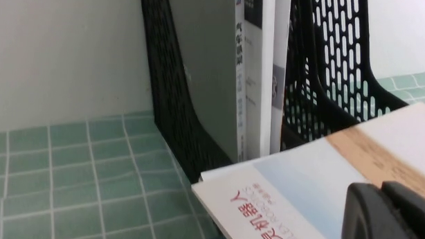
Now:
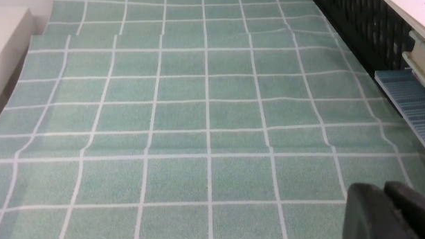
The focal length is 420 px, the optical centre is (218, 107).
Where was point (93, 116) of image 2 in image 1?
out of view
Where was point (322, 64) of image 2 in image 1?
[168, 209]
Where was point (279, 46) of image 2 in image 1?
[128, 193]
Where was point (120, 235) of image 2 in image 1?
out of view
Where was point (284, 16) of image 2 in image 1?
[132, 153]
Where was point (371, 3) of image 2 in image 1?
[202, 155]
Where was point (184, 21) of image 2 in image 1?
[29, 172]
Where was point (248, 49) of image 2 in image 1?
[96, 203]
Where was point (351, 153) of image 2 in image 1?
out of view
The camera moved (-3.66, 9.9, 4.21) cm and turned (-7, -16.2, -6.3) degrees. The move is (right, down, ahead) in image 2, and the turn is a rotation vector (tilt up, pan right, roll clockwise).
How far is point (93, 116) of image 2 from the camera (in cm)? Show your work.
Same point in image 1: out of view, so can't triangulate
Depth by eye ≈ 36.6 cm
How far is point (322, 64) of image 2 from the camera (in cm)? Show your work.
Same point in image 1: (168, 209)
Lens distortion: small
With the camera's turn undone = (168, 209) rotated by (7, 16.2, 6.3) degrees = (279, 157)
Parallax in y = 157 − 64 = 93 px
Pixels from centre = 157 − 107 = 50 px
Depth = (focal length × move down − pixels from centre × move ahead) / parallax = (420 × 9.9 − 50 × 4.21) / 93 = (4158 − 210.5) / 93 = 3947.5 / 93 = 42.4 cm
